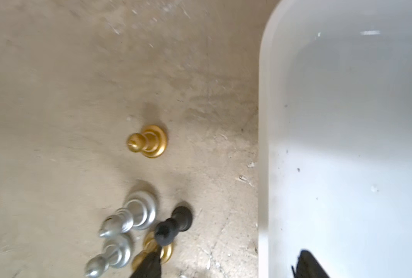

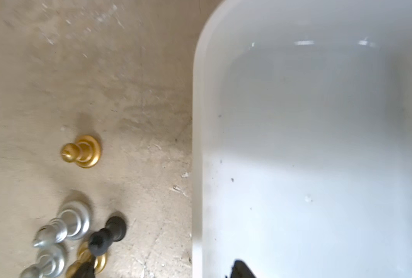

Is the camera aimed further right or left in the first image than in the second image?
left

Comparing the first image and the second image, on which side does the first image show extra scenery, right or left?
left

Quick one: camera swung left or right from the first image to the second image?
right

